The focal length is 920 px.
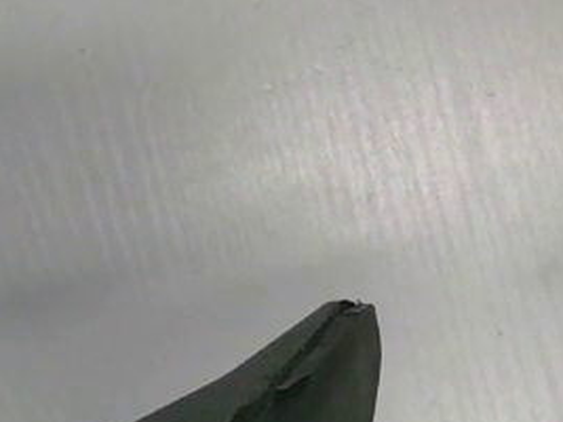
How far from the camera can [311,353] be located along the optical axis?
0.118 metres

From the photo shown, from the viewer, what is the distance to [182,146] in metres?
0.260

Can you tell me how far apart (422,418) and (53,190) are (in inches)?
4.66

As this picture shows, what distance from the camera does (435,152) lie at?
26.7 cm

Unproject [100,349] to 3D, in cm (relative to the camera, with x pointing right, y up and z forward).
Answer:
(-4.4, -3.7, 25.9)

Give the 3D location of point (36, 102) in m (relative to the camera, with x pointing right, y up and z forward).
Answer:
(-0.058, 0.027, 0.256)

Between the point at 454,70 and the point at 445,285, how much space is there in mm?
64

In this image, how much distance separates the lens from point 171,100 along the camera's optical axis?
260mm

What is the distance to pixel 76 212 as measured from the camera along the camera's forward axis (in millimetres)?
258

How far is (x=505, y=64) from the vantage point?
0.268 m

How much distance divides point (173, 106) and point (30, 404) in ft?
0.277

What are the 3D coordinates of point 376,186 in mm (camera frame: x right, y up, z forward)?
(29, 6, 265)

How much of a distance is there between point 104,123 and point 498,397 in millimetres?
136

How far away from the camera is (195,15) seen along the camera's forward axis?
0.852ft

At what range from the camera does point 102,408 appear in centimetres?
26.0

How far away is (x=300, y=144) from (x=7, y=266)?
80 mm

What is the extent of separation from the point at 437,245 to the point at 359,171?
0.104ft

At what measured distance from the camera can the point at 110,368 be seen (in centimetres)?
26.0
